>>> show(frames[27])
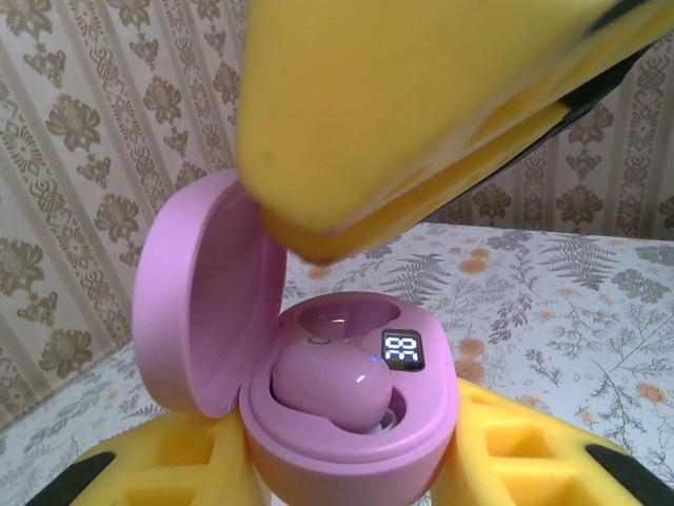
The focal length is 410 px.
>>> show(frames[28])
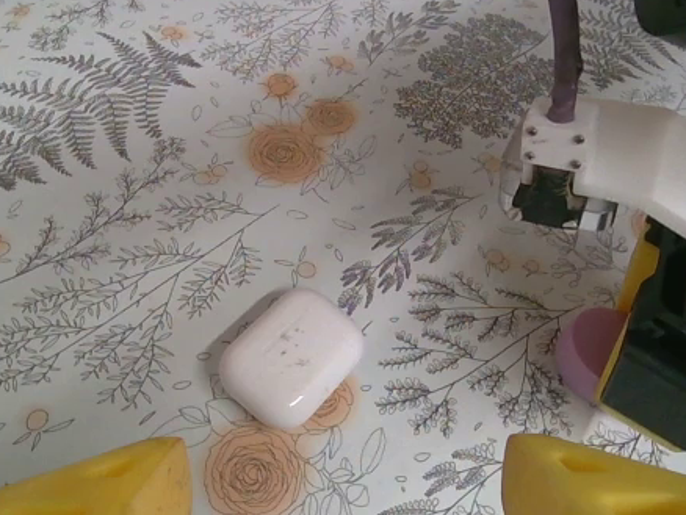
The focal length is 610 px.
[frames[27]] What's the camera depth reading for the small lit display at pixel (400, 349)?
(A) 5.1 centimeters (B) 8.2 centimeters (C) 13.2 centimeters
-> (B) 8.2 centimeters
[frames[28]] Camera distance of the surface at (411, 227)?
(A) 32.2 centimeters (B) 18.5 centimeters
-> (A) 32.2 centimeters
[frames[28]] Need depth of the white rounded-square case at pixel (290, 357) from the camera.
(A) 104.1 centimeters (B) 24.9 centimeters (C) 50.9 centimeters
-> (B) 24.9 centimeters
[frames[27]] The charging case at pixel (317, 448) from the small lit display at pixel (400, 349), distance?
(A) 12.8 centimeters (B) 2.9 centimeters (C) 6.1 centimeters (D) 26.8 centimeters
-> (B) 2.9 centimeters
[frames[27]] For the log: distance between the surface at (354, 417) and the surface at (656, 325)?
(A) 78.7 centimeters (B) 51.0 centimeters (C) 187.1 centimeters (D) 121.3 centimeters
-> (B) 51.0 centimeters
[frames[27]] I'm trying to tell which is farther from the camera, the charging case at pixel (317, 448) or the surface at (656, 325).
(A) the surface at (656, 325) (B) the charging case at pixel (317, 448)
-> (A) the surface at (656, 325)
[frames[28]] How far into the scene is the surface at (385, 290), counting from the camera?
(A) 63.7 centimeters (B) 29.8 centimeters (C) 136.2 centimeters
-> (B) 29.8 centimeters
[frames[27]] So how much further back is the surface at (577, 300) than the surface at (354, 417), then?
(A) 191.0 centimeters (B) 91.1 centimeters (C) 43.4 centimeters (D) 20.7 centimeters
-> (C) 43.4 centimeters
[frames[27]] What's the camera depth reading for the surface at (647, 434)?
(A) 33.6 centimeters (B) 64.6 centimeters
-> (A) 33.6 centimeters
